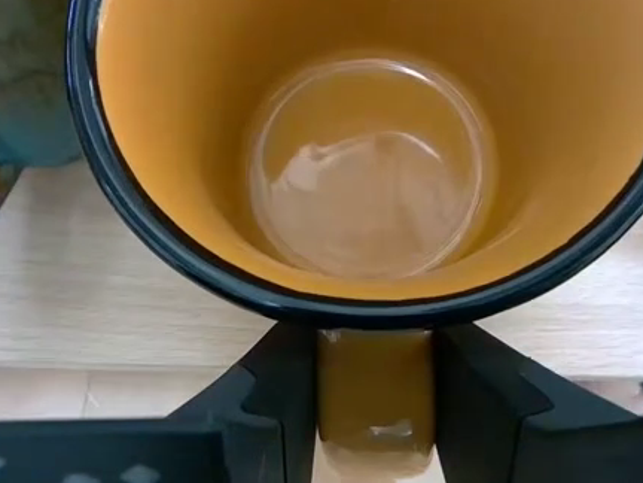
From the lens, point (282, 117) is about 135 mm away.
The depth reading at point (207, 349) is 174 mm.
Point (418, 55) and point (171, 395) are 167 mm apart.
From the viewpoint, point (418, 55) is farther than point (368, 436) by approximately 45 mm.
